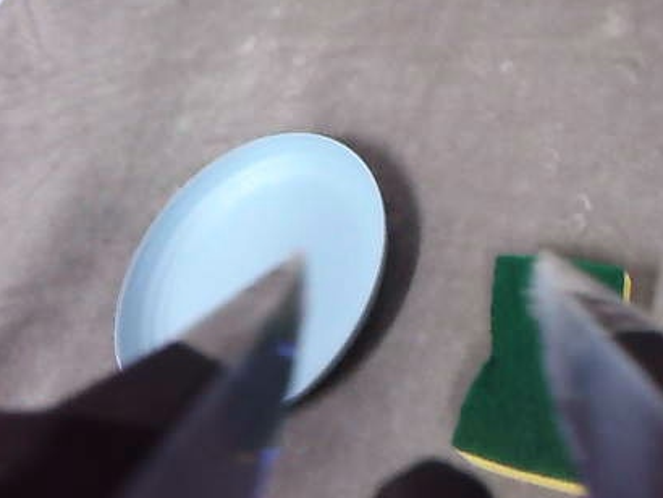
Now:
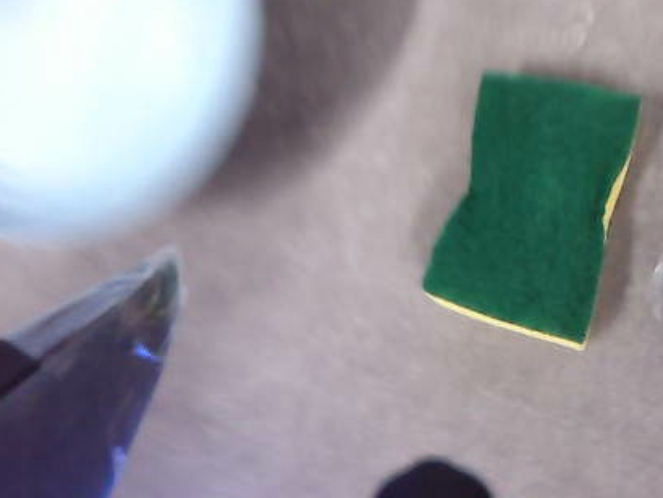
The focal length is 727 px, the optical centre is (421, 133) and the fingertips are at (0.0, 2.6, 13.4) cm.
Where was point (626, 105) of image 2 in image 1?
[614, 273]
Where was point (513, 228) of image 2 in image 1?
[525, 386]
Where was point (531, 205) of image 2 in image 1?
[539, 364]
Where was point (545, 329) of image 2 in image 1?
[554, 475]
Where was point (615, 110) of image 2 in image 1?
[606, 278]
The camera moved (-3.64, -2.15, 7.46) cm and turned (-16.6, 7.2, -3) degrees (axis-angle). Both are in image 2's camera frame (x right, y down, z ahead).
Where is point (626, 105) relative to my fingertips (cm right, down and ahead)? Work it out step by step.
Match in image 1: (614, 273)
Lens distortion: small
Without the rotation = (614, 273) rotated by (16.6, -7.2, 3) degrees = (514, 67)
Disparity in x = 514 − 626 = -112 px
Pixels from centre = 514 − 421 = 93 px
Depth = (focal length × move right − pixels from centre × move ahead) / disparity = (727 × (-3.64) − 93 × 7.46) / (-112) = (-2646.28 − 693.78) / (-112) = -3340.06 / (-112) = 29.8 cm
Right of the camera = (x − centre x) × depth / focal length = (626 − 421) × 29.8 / 727 = 8.4 cm
Down from the camera = (y − centre y) × depth / focal length = (105 − 133) × 29.8 / 727 = -1.1 cm
Offset = (right, down, depth) − fingertips = (8.4, -1.1, 29.8) − (0.0, 2.6, 13.4) = (8.4, -3.7, 16.4) cm
Is that point where the fingertips would close? no
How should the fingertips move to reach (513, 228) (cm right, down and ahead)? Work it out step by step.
Match in image 1: (525, 386)
Lens distortion: small
Without the rotation = (525, 386) rotated by (16.6, -7.2, 3) degrees = (422, 167)
Disparity in x = 422 − 513 = -91 px
Pixels from centre = 422 − 421 = 1 px
Depth = (focal length × move right − pixels from centre × move ahead) / disparity = (727 × (-3.64) − 1 × 7.46) / (-91) = (-2646.28 − 7.46) / (-91) = -2653.74 / (-91) = 29.2 cm
Right of the camera = (x − centre x) × depth / focal length = (513 − 421) × 29.2 / 727 = 3.7 cm
Down from the camera = (y − centre y) × depth / focal length = (228 − 133) × 29.2 / 727 = 3.8 cm
Offset = (right, down, depth) − fingertips = (3.7, 3.8, 29.2) − (0.0, 2.6, 13.4) = (3.7, 1.2, 15.8) cm
Is that point where the fingertips would close? no
